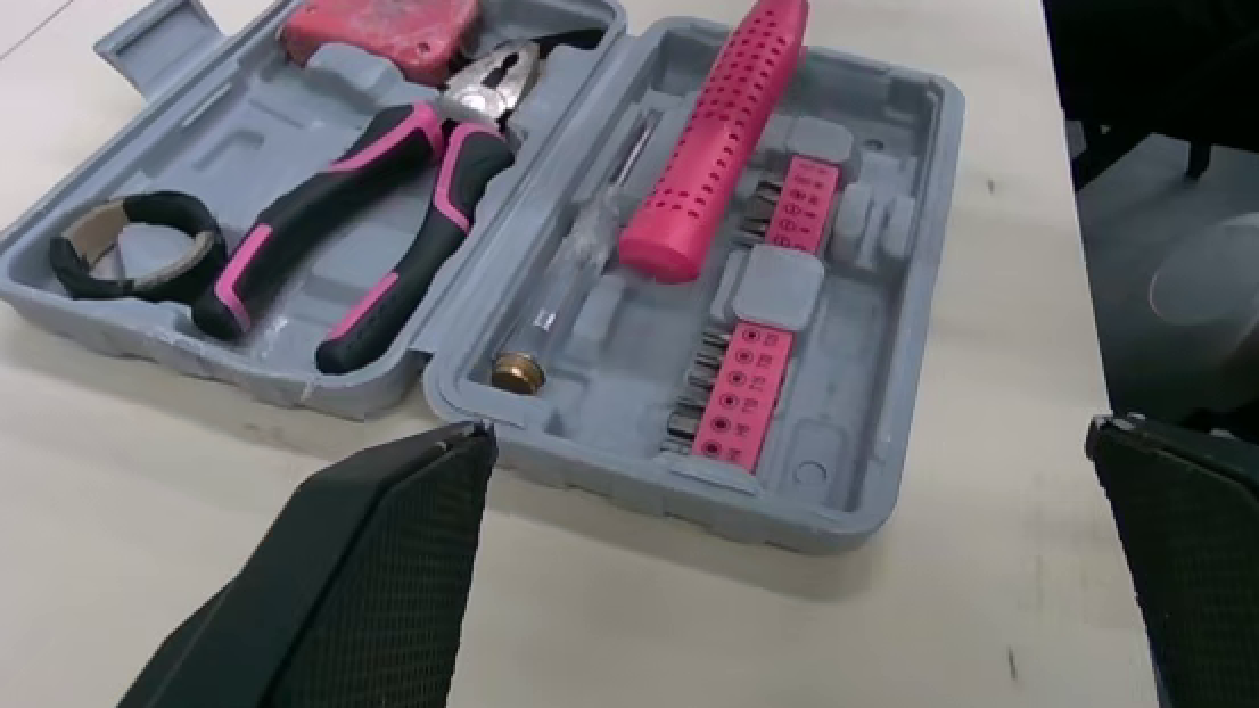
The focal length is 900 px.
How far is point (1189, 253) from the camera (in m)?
0.410
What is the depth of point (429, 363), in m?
0.226
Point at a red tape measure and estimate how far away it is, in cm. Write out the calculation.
Pixel: (376, 21)
Edges: (306, 1), (475, 29)
Apparent size = sqrt((475 - 306)**2 + (29 - 1)**2) = 171 px
Real size ~ 6.0 cm
Depth = focal length * real size / apparent size = 900 * 6.0 / 171 = 31.6 cm
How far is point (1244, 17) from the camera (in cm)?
85.9
